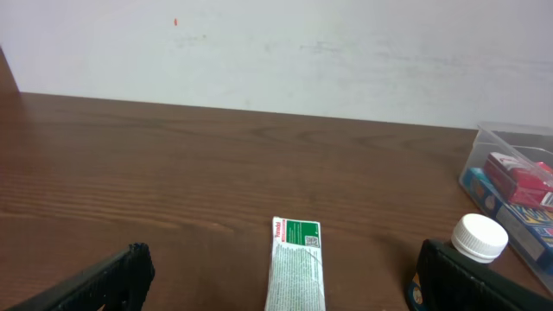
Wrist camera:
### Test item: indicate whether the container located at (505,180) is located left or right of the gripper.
Right.

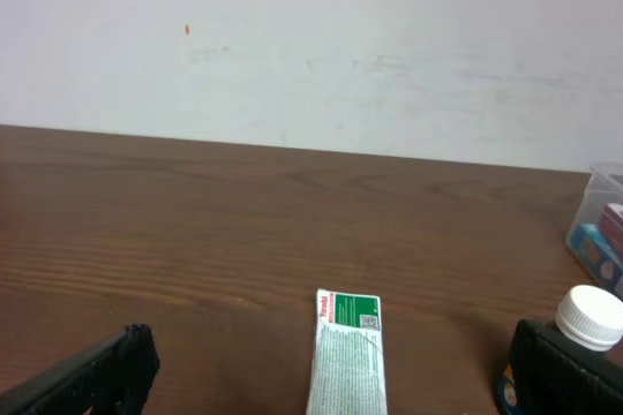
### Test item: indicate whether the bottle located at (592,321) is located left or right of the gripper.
Right.

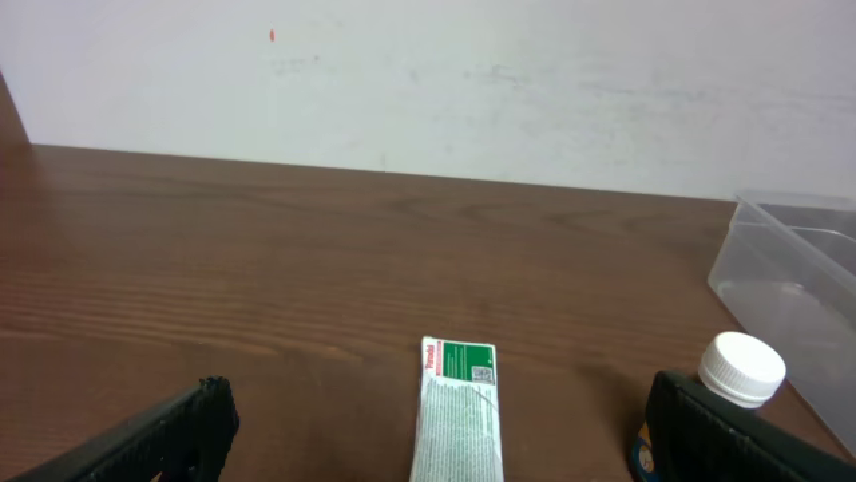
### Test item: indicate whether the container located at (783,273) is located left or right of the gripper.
Right.

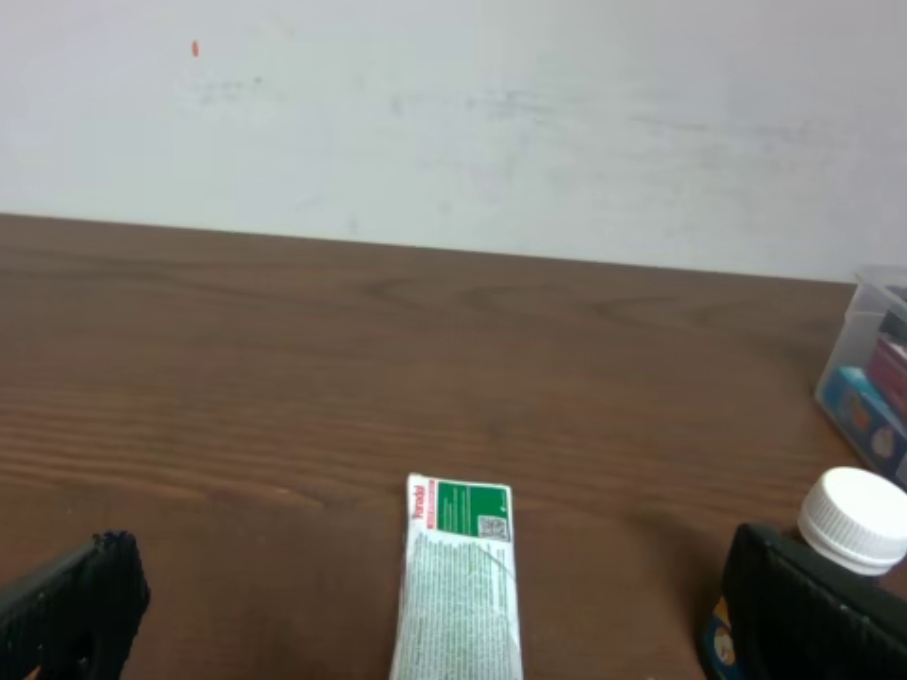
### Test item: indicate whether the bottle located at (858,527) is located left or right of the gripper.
Right.

